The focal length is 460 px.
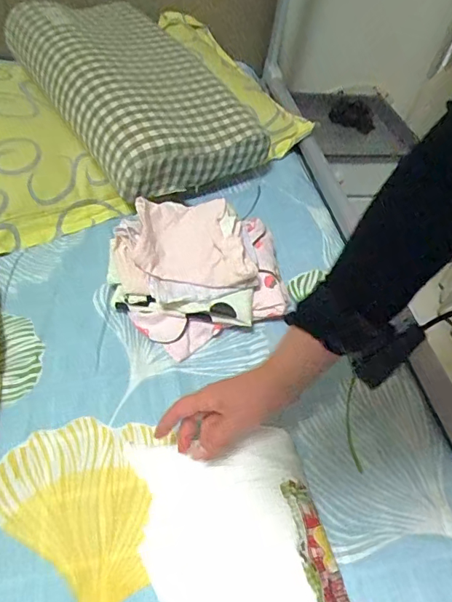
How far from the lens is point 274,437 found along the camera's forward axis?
19.39 inches

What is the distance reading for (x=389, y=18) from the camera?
134.1 cm

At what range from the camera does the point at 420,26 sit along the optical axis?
1.401m

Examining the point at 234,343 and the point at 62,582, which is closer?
the point at 62,582

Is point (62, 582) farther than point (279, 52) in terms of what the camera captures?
No

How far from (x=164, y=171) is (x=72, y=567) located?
1.764 ft

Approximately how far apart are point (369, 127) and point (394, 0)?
340 millimetres

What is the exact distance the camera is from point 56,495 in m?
0.480

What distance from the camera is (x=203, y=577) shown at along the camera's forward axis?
0.424 m

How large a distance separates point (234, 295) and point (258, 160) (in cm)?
32.7

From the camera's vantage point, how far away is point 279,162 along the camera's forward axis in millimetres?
898

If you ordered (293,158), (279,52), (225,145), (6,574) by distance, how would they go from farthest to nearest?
(279,52)
(293,158)
(225,145)
(6,574)

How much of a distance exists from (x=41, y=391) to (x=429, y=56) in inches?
59.69

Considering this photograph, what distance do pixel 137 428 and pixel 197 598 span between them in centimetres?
18.6

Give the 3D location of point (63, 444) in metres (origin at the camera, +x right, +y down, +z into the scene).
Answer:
(-0.186, 0.165, 0.519)

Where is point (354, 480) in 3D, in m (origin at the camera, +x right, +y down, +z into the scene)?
(0.144, 0.203, 0.510)

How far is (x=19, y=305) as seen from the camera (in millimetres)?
642

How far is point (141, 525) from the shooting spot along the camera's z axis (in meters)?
0.465

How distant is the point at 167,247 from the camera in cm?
61.1

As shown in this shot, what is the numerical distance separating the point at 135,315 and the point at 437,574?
451 millimetres

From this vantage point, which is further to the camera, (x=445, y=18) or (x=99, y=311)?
(x=445, y=18)

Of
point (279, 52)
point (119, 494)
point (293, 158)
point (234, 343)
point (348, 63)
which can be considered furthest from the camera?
point (348, 63)

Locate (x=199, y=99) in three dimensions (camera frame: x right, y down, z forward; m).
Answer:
(-0.045, -0.347, 0.796)
